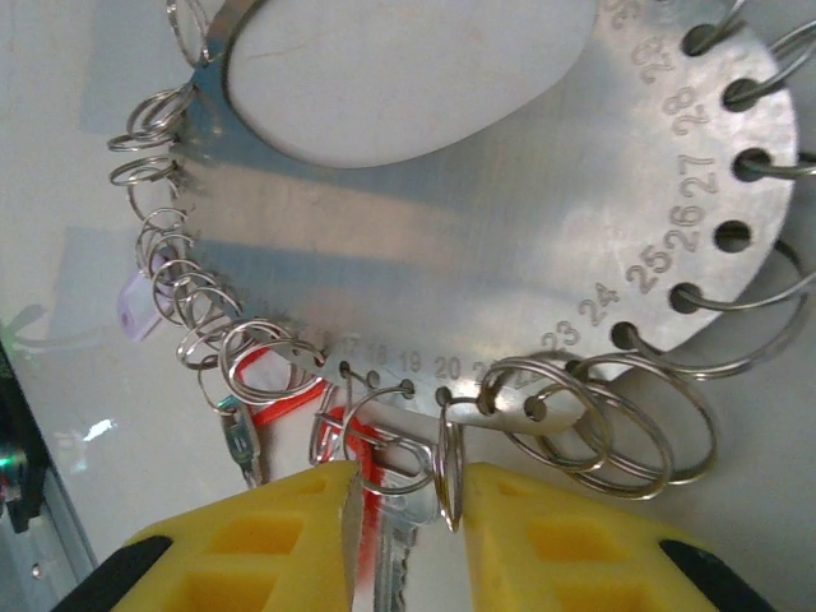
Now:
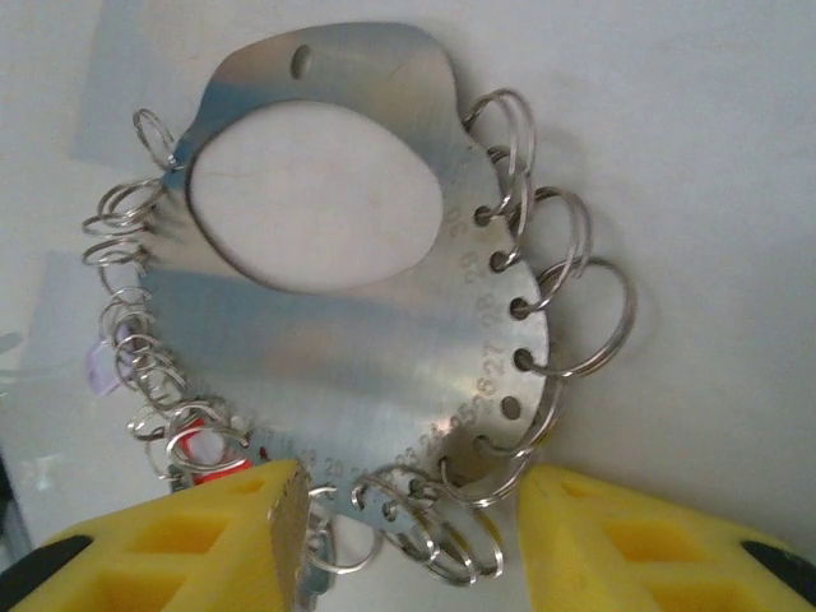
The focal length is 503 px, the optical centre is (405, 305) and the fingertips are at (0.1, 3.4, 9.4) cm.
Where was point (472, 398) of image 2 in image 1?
[663, 236]
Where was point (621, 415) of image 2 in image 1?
out of view
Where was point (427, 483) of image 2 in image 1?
[597, 361]
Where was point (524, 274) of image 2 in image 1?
[747, 46]
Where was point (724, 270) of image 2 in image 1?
out of view
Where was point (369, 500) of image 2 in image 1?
[502, 400]
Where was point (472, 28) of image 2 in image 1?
out of view
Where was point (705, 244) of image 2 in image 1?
out of view
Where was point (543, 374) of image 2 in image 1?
[791, 176]
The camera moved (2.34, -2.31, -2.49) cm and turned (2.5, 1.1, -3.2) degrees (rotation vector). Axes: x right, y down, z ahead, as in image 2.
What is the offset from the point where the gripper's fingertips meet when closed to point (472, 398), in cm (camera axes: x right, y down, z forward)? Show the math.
Match in image 1: (663, 236)
Lens distortion: small
Corrected for the turn = (663, 236) rotated by (-2.5, -1.1, 3.2) degrees = (653, 273)
Shift in x = 653 - 472 = 181 px
Pixels from centre = 653 - 405 = 248 px
Depth = (focal length · move right - pixels from centre · move ahead) / shift = (503 · 2.34 - 248 · (-2.49)) / 181 = (1177.02 - (-617.52)) / 181 = 1794.54 / 181 = 9.9 cm
Right of the camera = (x - centre x) · depth / focal length = (472 - 405) · 9.9 / 503 = 1.3 cm
Down from the camera = (y - centre y) · depth / focal length = (398 - 305) · 9.9 / 503 = 1.8 cm
From the fingertips = (right, down, depth) - fingertips = (1.3, 1.8, 9.9) - (0.1, 3.4, 9.4) = (1.2, -1.6, 0.5) cm
Between the fingers? maybe
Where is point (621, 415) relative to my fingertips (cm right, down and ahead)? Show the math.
Match in image 1: out of view, so can't triangulate
Estimated depth ≈ 8.6 cm
Right of the camera = (x - centre x) · depth / focal length = (621 - 405) · 8.6 / 503 = 3.7 cm
Down from the camera = (y - centre y) · depth / focal length = (415 - 305) · 8.6 / 503 = 1.9 cm
From the fingertips = (right, down, depth) - fingertips = (3.7, 1.9, 8.6) - (0.1, 3.4, 9.4) = (3.6, -1.5, -0.8) cm
Between the fingers? maybe
